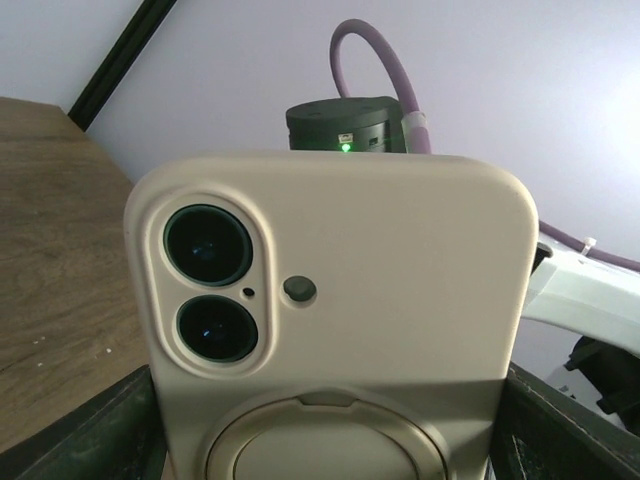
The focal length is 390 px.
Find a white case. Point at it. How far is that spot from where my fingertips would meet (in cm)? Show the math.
Where the fingertips would meet: pixel (326, 386), depth ≈ 9.5 cm
White case: pixel (414, 245), depth ≈ 6.7 cm
Forward = object depth - fingertip depth = 6.7 - 9.5 = -2.8 cm
Right of the fingertips ≈ 1.5 cm
Down from the fingertips ≈ -3.4 cm
Straight-line distance = sqrt(forward^2 + right^2 + down^2) = sqrt((-2.8)^2 + 1.5^2 + (-3.4)^2) = 4.7 cm
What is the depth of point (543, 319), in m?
0.274
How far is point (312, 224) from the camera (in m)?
0.066
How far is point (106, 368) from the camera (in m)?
0.411
